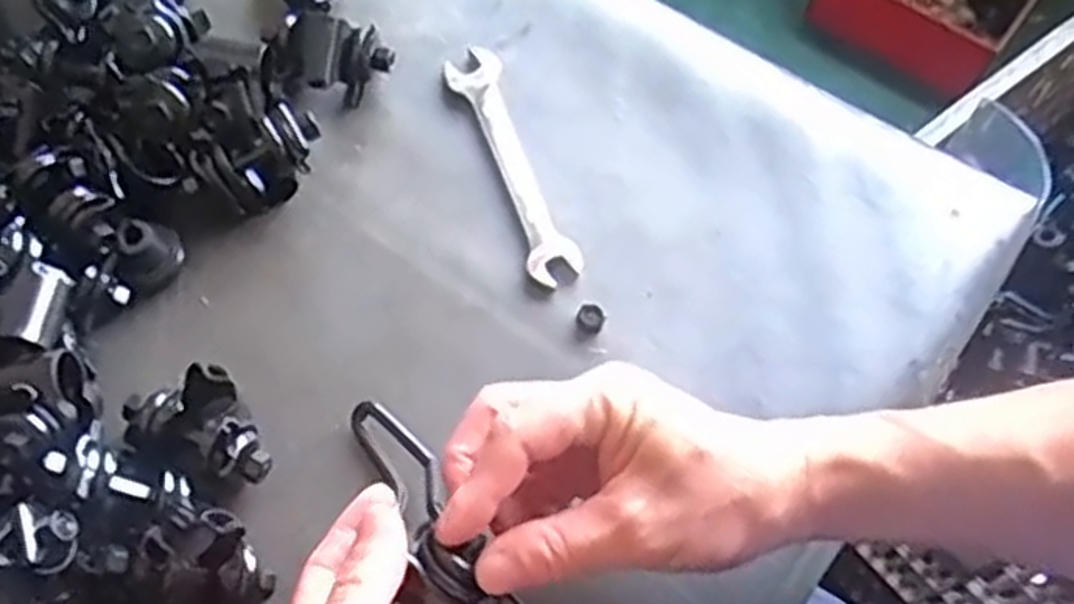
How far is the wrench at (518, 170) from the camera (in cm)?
50.5
